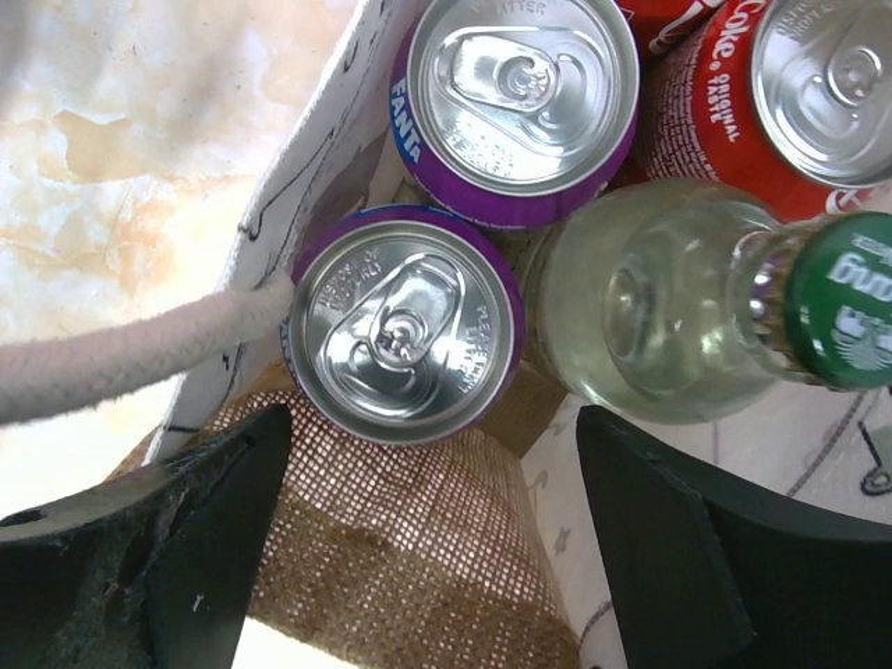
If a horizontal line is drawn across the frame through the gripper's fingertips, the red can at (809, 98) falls above it.
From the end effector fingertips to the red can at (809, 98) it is 12 cm.
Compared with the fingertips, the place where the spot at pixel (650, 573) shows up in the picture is lower.
